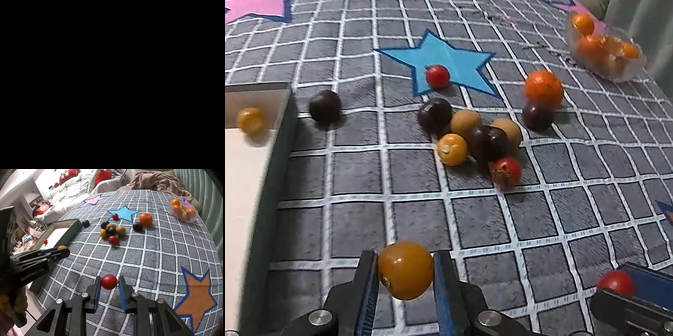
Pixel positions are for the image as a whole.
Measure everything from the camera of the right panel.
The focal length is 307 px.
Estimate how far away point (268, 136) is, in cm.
21.9
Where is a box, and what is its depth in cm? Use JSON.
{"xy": [274, 189], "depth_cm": 17.5}
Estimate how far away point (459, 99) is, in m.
0.263
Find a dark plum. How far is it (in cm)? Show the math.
Location: (324, 105)
Edges: (311, 117), (341, 99)
Apparent span = √((341 − 311)² + (117 − 99)²) = 35 px
Actual span ≈ 2.7 cm
Depth = focal length × actual span / apparent span = 307 × 2.7 / 35 = 23.7 cm
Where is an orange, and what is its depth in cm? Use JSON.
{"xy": [543, 88], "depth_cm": 24.6}
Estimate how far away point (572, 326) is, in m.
0.154
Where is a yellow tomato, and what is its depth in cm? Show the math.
Location: (406, 270)
Edges: (400, 241), (414, 299)
Apparent span = √((414 − 400)² + (299 − 241)²) = 60 px
Actual span ≈ 2.3 cm
Depth = focal length × actual span / apparent span = 307 × 2.3 / 60 = 11.8 cm
